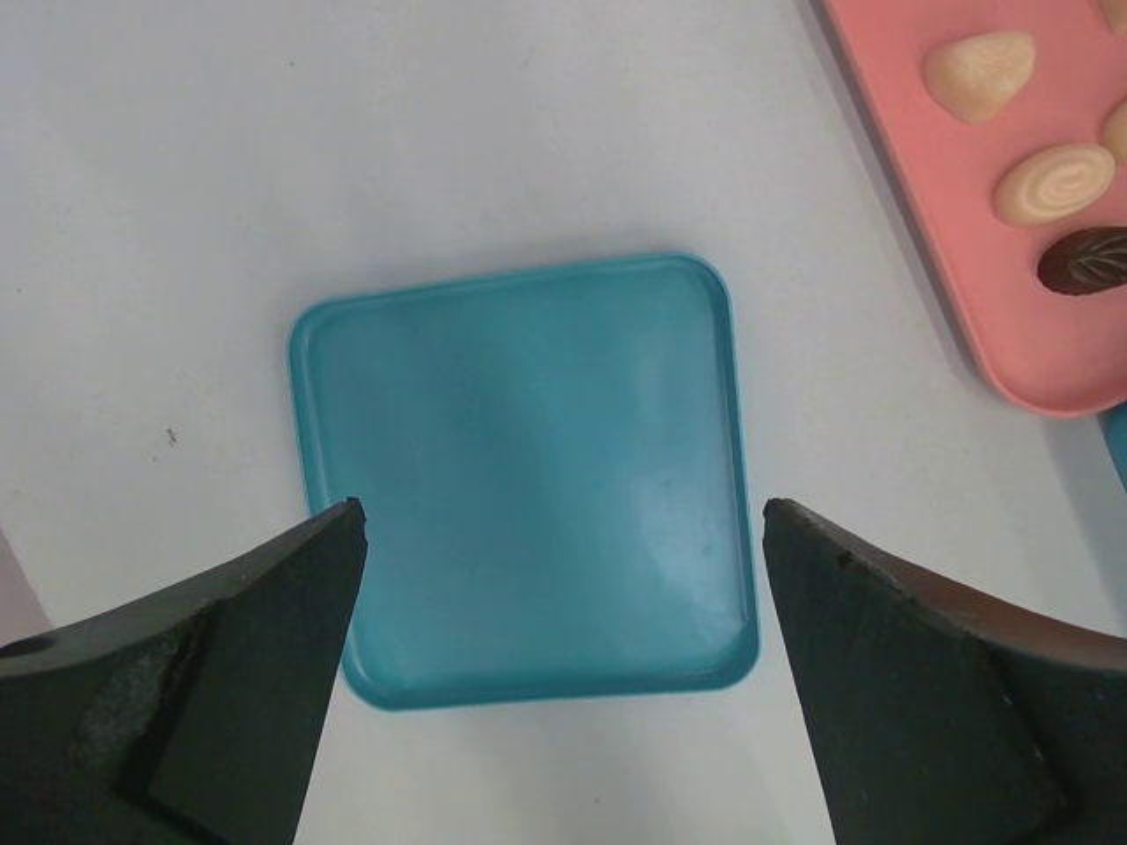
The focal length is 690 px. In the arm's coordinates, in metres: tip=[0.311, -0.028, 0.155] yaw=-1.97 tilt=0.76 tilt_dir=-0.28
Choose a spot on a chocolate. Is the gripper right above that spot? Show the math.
Chocolate: pixel (1085, 263)
Where the gripper would land: (605, 426)
Gap right in the image ≈ 0.177 m
Gap up in the image ≈ 0.063 m
Image right, in the arm's axes = (cos(yaw), sin(yaw)) = (cos(-1.97), sin(-1.97)) = (-0.389, -0.921)
Image up, in the arm's axes = (-sin(yaw), cos(yaw)) = (0.921, -0.389)
Move = gap right · image right + gap up · image up = 0.177 · (-0.389, -0.921) + 0.063 · (0.921, -0.389) = (-0.011, -0.188) m
Target = tip + move = (0.311, -0.028) + (-0.011, -0.188) = (0.300, -0.216) m
Distance to move = √((-0.011)² + (-0.188)²) = 0.188 m
Lined up (within 0.02 m)? 0.188 ≥ 0.02, so no
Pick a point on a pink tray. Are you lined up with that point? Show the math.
Pink tray: pixel (1050, 351)
Where the gripper would land: (605, 426)
Gap right in the image ≈ 0.175 m
Gap up in the image ≈ 0.030 m
Image right, in the arm's axes = (cos(yaw), sin(yaw)) = (cos(-1.97), sin(-1.97)) = (-0.389, -0.921)
Image up, in the arm's axes = (-sin(yaw), cos(yaw)) = (0.921, -0.389)
Move = gap right · image right + gap up · image up = 0.175 · (-0.389, -0.921) + 0.030 · (0.921, -0.389) = (-0.040, -0.173) m
Target = tip + move = (0.311, -0.028) + (-0.040, -0.173) = (0.271, -0.201) m
Distance to move = √((-0.040)² + (-0.173)²) = 0.178 m
Lined up (within 0.02 m)? 0.178 ≥ 0.02, so no
